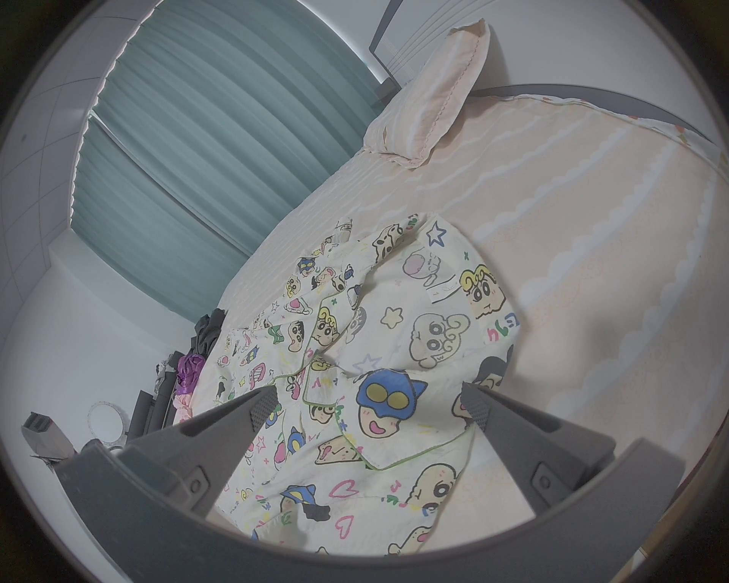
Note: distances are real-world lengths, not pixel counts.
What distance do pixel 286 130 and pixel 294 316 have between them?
146.9cm

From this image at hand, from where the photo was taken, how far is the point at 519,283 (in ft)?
0.417

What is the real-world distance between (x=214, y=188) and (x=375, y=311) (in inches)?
70.31

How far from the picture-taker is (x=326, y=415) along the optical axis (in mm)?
155

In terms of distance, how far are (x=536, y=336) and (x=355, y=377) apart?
0.138m

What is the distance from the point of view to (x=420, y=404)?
9.8 cm

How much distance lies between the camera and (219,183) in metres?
1.200

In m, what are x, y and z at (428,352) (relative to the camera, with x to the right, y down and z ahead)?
(0.048, 0.045, 0.137)

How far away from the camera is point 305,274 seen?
35.3cm

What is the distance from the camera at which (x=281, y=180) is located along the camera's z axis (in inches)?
51.32

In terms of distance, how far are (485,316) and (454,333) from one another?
26 millimetres

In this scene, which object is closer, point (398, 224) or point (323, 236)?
point (398, 224)

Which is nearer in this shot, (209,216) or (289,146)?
(289,146)

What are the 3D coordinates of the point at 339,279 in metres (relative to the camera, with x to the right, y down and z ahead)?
(-0.030, -0.014, 0.237)

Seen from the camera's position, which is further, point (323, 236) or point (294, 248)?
point (294, 248)

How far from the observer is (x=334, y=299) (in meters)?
0.237

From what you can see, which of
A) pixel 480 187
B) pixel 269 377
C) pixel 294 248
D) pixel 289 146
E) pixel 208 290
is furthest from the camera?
pixel 208 290

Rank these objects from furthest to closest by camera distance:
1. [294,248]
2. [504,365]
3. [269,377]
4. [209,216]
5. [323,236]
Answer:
1. [209,216]
2. [294,248]
3. [323,236]
4. [269,377]
5. [504,365]

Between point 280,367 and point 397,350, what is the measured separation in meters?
0.182

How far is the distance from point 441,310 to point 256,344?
14.23 inches

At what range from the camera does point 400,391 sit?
0.339 feet

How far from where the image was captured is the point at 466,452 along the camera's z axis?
86mm

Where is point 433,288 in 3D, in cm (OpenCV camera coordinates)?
(6.1, -0.3, 16.7)
